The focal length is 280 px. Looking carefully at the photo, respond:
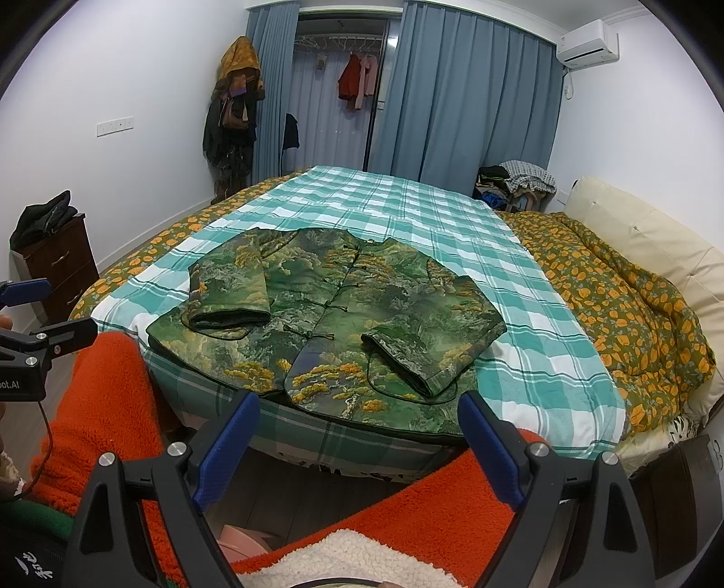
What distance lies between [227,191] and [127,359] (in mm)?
2726

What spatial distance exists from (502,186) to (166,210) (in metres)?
3.078

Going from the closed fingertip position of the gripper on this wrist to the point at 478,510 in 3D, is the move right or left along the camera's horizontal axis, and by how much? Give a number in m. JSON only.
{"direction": "right", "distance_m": 0.116}

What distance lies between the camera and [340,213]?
101.5 centimetres

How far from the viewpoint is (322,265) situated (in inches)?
25.32

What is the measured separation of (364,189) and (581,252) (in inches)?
44.97

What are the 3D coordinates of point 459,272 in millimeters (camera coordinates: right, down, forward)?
(309, -119, 787)

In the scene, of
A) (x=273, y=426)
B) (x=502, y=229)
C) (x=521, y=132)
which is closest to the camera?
(x=273, y=426)

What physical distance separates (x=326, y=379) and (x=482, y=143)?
261.0cm

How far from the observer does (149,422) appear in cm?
26.2

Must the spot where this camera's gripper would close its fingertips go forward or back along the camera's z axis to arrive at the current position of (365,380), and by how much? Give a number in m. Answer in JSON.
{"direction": "forward", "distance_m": 0.243}

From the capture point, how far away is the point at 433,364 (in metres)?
0.386

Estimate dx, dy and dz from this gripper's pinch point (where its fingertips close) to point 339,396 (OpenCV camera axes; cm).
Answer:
(-2.3, 7.2, 21.5)

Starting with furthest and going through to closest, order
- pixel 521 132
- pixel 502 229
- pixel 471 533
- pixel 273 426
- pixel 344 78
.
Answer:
pixel 344 78 > pixel 521 132 > pixel 502 229 > pixel 273 426 > pixel 471 533

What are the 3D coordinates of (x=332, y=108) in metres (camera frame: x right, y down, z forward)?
(-0.357, -3.003, 3.276)

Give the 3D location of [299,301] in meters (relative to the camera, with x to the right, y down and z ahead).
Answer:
(-0.105, -0.020, 0.501)

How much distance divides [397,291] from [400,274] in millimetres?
90

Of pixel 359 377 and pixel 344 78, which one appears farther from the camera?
pixel 344 78

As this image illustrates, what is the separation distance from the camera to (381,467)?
38.4cm

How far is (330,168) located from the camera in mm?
1775

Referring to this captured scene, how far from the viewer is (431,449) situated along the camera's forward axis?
352 millimetres

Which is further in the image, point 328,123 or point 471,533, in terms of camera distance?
point 328,123

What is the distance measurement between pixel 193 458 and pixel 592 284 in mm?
1150

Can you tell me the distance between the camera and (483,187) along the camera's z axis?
2194 mm

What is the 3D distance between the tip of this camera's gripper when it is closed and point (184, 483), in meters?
0.089

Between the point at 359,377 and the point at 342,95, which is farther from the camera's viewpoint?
the point at 342,95

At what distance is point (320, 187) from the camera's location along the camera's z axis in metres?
1.345
